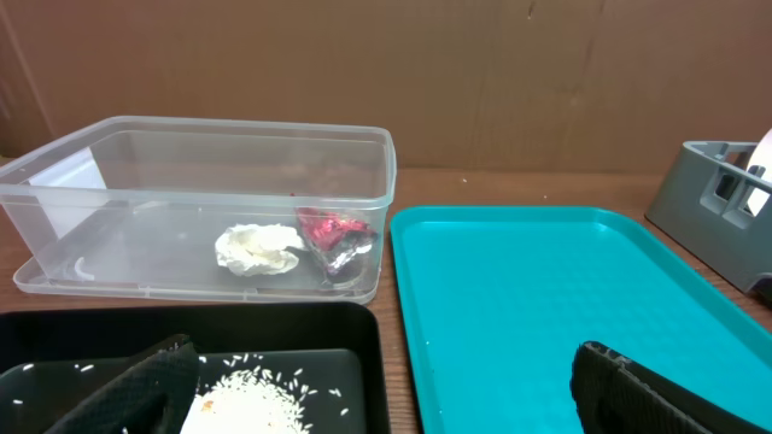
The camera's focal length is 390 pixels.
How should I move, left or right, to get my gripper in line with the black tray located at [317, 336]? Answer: left
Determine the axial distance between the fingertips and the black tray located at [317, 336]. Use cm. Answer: 15.3 centimeters
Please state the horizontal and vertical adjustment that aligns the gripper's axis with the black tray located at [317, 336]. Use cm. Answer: left 5.1 centimeters; down 13.7 centimeters
